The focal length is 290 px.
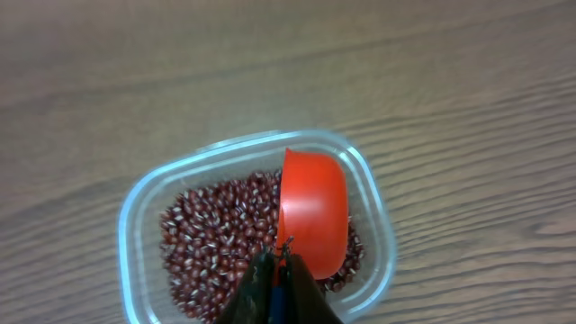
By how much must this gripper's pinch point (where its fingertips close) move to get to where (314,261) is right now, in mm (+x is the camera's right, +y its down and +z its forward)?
(12, 6, 23)

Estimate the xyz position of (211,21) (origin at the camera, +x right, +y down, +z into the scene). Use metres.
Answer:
(-0.075, -0.143, 0.298)

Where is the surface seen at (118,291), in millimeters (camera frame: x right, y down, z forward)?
(-132, 103, 229)

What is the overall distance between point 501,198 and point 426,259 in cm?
8.5

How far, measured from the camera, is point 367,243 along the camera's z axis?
18.4cm

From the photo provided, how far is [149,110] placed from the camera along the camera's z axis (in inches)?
10.69

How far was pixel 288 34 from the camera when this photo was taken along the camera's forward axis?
29.1cm

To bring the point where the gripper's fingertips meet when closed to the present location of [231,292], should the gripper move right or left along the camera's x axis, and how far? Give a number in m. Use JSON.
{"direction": "left", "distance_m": 0.034}

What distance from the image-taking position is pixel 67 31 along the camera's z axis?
298 mm

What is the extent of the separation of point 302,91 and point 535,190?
217mm

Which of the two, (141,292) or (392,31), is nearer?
(141,292)

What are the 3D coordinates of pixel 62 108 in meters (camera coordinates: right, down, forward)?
(-0.211, -0.050, 0.274)

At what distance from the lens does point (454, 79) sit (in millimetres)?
274

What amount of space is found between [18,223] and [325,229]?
0.27 meters

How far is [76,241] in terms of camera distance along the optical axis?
0.24 meters

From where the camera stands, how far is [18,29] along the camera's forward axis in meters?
0.30

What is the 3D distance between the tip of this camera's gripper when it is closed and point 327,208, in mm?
35

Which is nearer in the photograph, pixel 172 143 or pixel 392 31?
pixel 172 143

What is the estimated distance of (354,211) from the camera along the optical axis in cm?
20.1

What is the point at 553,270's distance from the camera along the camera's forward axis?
22.7cm

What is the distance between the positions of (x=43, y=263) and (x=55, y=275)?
0.01m

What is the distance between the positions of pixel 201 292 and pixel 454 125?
0.25 m

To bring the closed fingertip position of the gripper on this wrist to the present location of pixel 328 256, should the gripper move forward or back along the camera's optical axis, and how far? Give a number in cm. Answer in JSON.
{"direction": "forward", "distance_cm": 2.5}

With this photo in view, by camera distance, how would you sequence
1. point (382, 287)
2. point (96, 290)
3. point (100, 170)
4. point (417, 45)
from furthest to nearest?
point (417, 45) → point (100, 170) → point (96, 290) → point (382, 287)

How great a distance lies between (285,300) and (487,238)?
0.23 meters

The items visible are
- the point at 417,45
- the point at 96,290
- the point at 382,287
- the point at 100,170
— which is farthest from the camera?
the point at 417,45

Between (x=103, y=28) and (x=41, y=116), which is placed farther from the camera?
(x=103, y=28)
